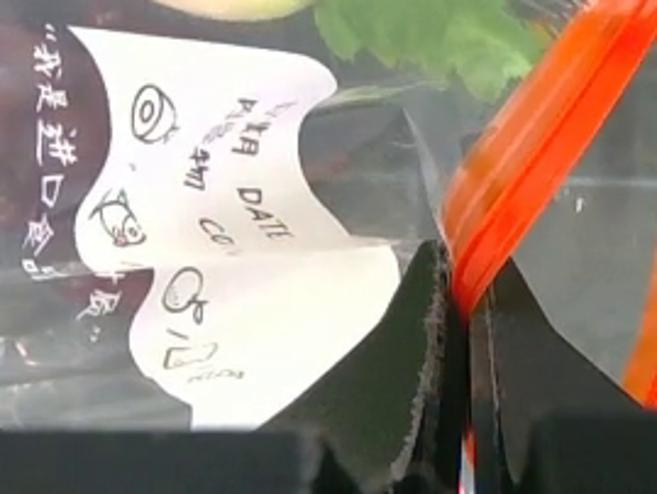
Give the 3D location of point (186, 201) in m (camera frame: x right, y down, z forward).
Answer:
(-0.041, -0.014, 0.297)

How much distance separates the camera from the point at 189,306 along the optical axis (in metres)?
0.302

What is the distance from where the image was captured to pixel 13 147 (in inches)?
11.92

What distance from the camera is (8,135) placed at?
0.991 feet

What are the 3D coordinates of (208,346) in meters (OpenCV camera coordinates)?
(-0.035, 0.029, 0.303)

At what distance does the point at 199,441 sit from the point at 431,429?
0.161ft

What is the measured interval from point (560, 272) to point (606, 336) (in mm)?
27

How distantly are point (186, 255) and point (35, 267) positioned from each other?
0.153 feet

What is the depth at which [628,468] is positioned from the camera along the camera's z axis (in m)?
0.033

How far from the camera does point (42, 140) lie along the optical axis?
0.987ft

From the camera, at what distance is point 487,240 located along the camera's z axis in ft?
0.415

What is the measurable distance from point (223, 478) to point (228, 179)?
0.862ft

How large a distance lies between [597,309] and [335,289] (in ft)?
0.290

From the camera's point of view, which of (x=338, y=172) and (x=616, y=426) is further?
(x=338, y=172)

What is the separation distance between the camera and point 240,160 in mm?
293

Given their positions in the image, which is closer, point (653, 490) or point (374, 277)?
point (653, 490)

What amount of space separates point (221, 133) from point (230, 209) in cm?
2.3

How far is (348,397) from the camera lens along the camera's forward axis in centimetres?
9.0

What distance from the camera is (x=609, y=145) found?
0.304 m

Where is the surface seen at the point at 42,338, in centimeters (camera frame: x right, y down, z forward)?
(-8.5, 2.7, 31.4)
